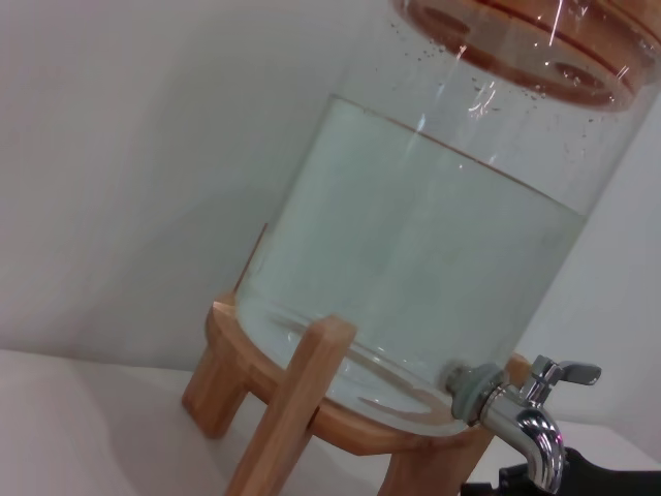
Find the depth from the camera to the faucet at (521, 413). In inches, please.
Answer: Its depth is about 10.8 inches.
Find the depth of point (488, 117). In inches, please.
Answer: Its depth is about 10.0 inches.
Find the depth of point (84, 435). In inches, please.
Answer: Its depth is about 13.6 inches.
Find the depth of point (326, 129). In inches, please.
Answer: Its depth is about 11.5 inches.
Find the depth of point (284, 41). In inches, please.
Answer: Its depth is about 15.4 inches.
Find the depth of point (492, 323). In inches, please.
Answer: Its depth is about 11.1 inches.
